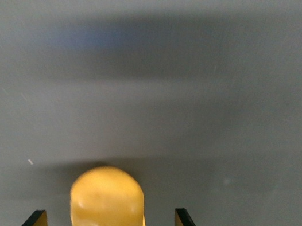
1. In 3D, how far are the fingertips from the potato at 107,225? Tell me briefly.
1.3 cm away.
